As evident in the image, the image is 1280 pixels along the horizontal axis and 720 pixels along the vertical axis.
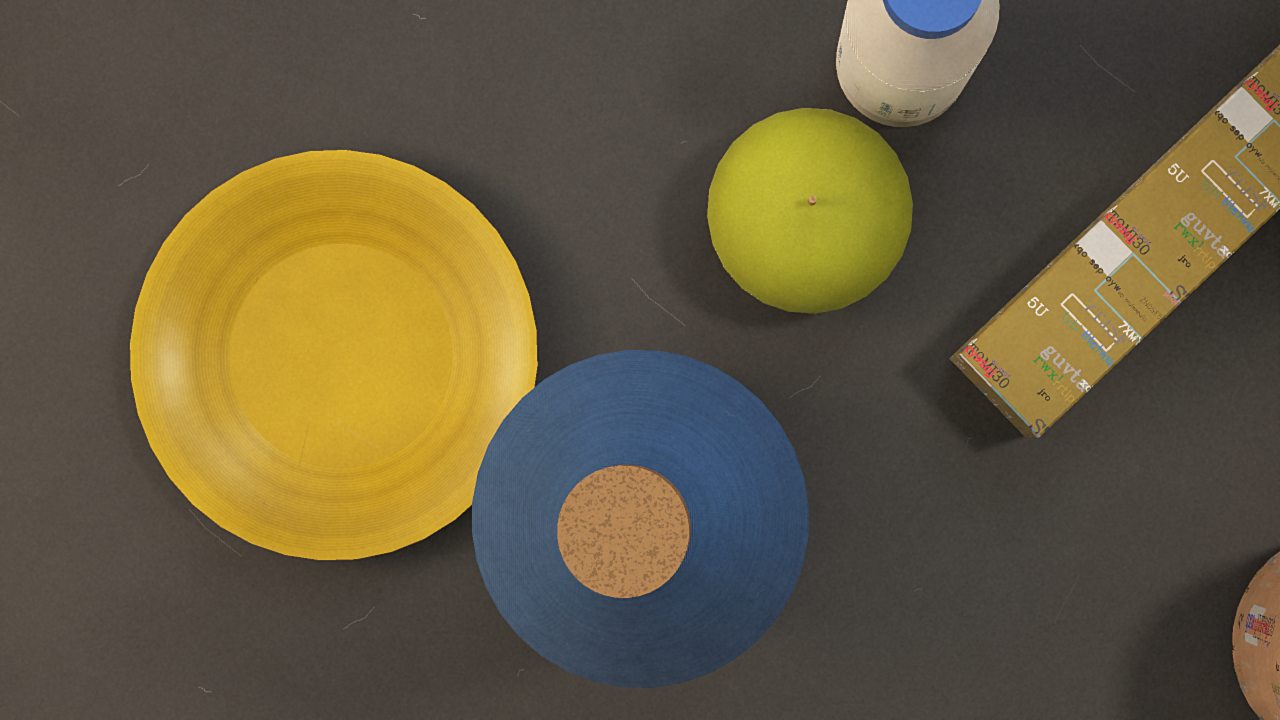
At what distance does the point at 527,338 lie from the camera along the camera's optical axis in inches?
32.53

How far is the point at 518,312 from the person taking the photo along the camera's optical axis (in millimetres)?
828

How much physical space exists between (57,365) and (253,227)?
3.54 inches

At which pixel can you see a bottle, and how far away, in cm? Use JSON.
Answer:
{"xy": [640, 518], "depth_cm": 53.1}

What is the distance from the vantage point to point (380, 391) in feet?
2.769

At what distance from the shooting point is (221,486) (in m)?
0.834

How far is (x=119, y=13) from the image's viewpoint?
857mm

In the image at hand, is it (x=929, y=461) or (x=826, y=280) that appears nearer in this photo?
(x=826, y=280)

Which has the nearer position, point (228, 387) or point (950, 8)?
point (950, 8)

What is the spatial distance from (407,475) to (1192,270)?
0.928 ft

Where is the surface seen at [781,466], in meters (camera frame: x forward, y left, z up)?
(0.600, -0.036, -0.027)

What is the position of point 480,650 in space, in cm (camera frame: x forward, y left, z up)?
(84.4, 5.7, -10.5)

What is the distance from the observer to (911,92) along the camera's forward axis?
0.756 metres

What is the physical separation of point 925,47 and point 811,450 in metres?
0.180

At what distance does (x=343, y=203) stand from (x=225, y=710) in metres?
0.188

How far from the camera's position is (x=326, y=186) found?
83.6 centimetres

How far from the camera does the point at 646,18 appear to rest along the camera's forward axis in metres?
0.848
